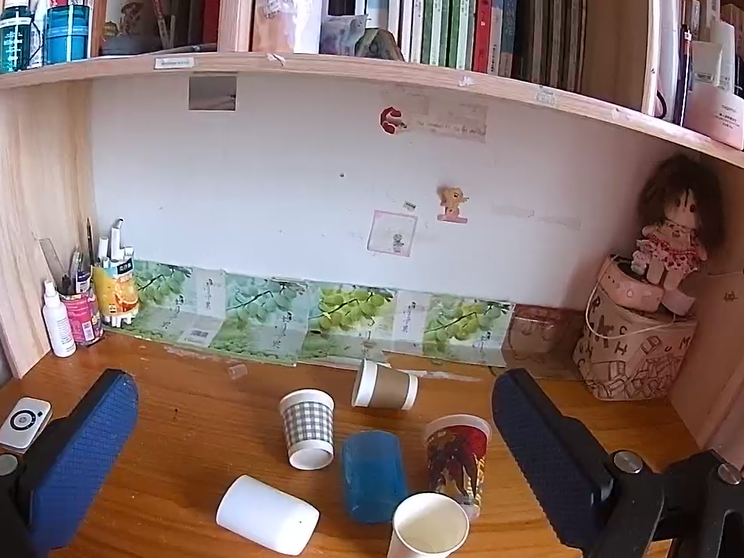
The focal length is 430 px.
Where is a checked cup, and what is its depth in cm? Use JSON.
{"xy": [307, 428], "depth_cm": 47.2}
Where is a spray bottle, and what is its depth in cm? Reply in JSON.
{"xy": [59, 318], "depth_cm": 60.5}
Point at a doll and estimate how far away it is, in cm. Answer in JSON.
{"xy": [675, 240], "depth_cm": 50.6}
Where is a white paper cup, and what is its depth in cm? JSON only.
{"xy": [425, 535], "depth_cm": 34.1}
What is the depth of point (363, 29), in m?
0.353
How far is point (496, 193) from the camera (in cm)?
63.1
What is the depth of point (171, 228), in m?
0.737
